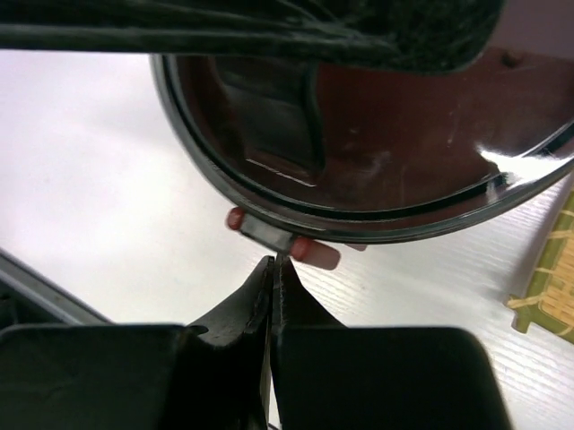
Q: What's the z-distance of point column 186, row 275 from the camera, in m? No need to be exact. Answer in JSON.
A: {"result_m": 0.33}
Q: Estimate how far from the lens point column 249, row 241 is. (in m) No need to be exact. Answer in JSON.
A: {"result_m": 0.31}
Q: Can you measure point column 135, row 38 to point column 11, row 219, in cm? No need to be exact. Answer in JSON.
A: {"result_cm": 50}
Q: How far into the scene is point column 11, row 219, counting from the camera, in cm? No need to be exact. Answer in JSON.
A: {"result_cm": 43}
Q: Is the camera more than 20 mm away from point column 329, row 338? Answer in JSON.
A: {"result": true}
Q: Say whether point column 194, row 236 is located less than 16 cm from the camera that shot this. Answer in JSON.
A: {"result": false}
